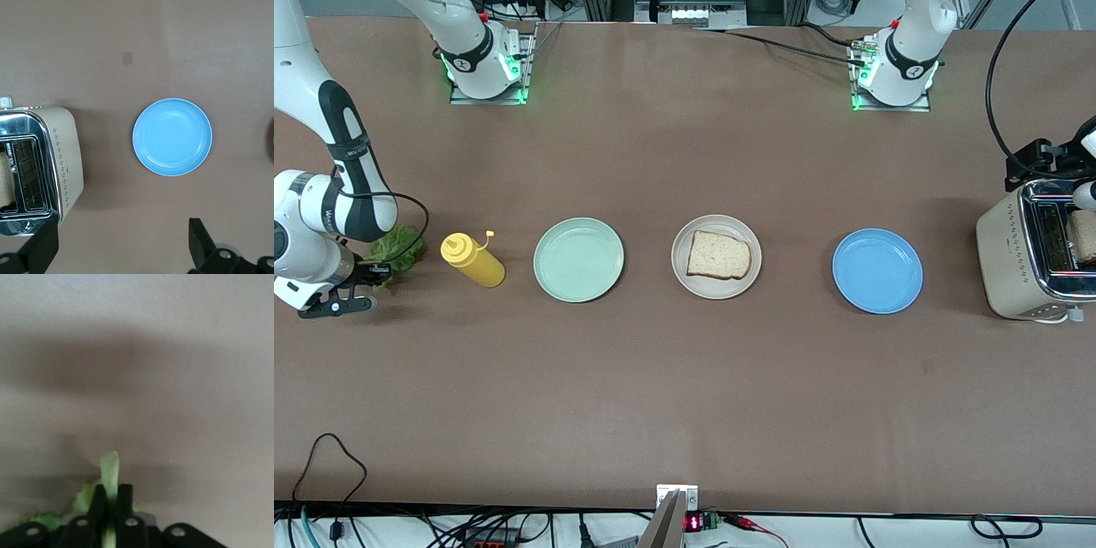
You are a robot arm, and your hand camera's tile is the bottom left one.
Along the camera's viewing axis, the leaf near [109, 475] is 160 millimeters out.
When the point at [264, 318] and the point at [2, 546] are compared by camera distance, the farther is the point at [264, 318].
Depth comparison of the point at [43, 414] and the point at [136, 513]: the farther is the point at [43, 414].
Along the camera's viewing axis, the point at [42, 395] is 151 millimeters out.
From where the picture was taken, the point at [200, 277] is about 143 millimeters away.
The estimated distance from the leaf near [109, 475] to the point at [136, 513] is 32 millimeters.
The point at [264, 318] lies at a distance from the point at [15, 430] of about 152 millimeters.
